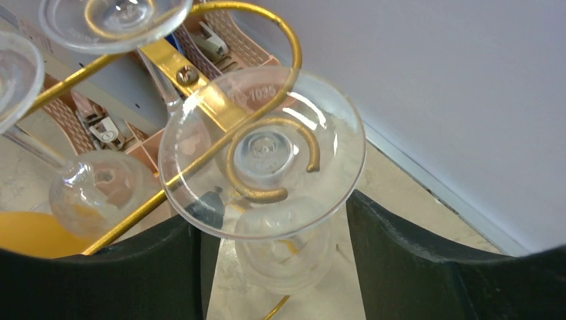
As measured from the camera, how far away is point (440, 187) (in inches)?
17.34

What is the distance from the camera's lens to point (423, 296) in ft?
0.218

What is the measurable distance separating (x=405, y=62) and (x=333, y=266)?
0.915 ft

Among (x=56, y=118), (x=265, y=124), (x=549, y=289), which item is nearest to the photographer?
(x=549, y=289)

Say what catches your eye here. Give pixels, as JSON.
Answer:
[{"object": "clear wine glass", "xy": [263, 150]}]

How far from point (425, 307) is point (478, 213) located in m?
0.425

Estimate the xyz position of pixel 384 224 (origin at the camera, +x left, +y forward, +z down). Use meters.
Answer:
(-0.032, 0.096, 0.020)

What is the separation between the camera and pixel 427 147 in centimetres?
42.2

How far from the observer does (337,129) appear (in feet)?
0.360

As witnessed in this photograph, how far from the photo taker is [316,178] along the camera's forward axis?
0.103 meters

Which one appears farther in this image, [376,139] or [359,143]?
[376,139]

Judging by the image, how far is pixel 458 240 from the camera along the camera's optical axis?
0.399 meters

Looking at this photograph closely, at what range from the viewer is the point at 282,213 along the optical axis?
0.097 metres

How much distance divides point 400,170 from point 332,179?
38.8cm

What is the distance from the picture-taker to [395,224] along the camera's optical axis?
9.6 centimetres

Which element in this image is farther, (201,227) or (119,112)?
(119,112)

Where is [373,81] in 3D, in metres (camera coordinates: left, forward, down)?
(-0.122, 0.416, -0.121)

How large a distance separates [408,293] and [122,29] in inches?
5.92
